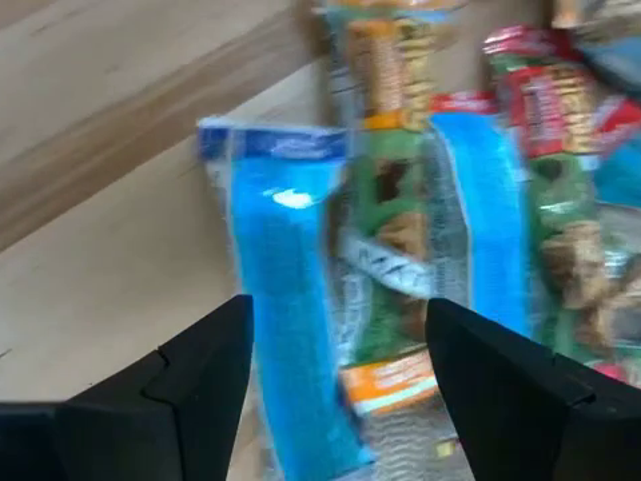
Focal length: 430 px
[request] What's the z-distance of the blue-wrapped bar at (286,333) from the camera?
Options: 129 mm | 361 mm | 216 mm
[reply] 129 mm
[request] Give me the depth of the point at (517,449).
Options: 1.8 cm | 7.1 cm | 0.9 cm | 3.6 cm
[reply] 7.1 cm
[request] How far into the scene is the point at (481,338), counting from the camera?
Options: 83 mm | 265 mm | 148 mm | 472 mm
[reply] 83 mm
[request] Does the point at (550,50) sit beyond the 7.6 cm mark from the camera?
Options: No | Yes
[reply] Yes
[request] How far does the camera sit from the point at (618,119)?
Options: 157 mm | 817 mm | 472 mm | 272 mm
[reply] 157 mm
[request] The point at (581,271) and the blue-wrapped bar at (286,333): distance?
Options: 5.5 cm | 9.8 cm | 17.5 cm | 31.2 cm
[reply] 9.8 cm
